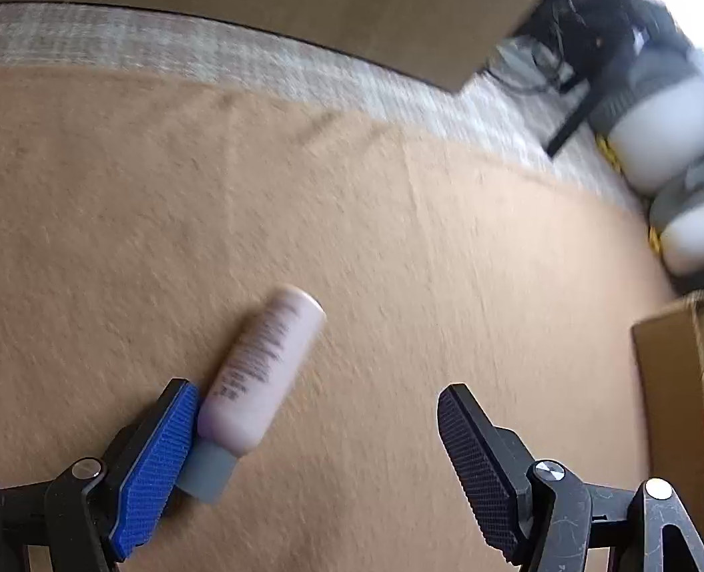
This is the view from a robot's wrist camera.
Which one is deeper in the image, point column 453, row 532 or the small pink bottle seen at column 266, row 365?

point column 453, row 532

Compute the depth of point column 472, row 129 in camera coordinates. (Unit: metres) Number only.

0.250

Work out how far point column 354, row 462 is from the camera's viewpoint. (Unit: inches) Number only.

5.2

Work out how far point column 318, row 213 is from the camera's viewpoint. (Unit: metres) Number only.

0.158

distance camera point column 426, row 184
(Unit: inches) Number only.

7.9

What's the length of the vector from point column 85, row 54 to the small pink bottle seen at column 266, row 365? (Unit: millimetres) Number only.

150

